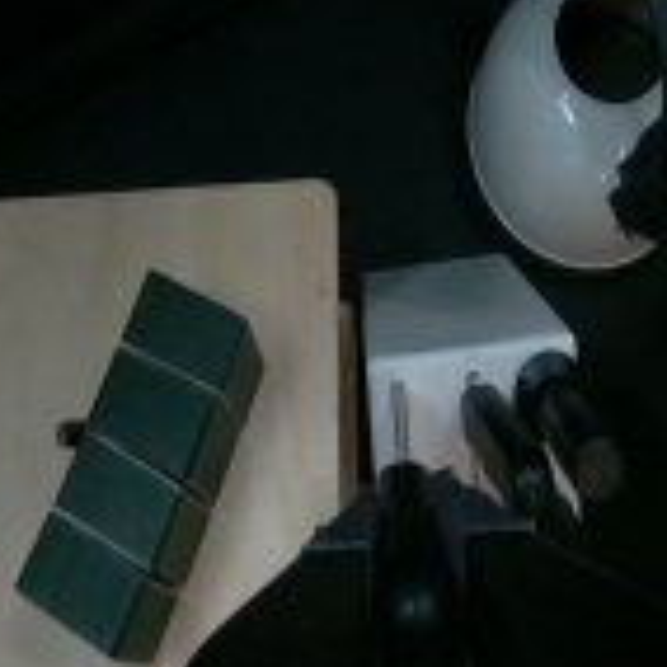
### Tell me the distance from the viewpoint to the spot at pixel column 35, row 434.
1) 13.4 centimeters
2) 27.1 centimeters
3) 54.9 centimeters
2

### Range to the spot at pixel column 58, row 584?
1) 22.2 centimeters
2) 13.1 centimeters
1

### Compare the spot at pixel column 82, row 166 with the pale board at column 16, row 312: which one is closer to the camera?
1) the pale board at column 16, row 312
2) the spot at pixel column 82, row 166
1

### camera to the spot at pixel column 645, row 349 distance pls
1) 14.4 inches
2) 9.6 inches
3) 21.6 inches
1

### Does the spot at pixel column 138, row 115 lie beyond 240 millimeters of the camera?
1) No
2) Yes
2

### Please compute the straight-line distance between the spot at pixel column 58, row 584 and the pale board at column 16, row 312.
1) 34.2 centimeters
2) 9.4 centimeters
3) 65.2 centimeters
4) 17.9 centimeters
2

